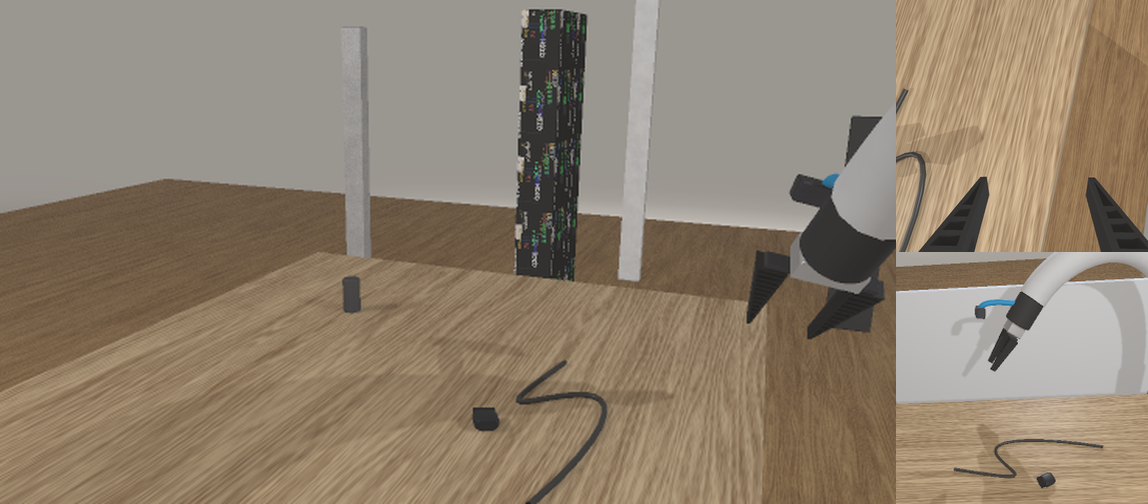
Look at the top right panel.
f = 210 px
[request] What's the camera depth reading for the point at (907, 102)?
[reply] Estimated at 312 mm.
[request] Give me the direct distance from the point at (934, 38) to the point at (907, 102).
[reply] Best guess: 106 mm.
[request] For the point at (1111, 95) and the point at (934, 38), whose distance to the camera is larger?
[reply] Looks like the point at (1111, 95).
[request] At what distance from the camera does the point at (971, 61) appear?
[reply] 295 mm or so.
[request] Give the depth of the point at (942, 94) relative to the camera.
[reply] The camera is 297 mm from the point at (942, 94).
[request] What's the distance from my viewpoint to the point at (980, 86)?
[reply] 283 mm, roughly.
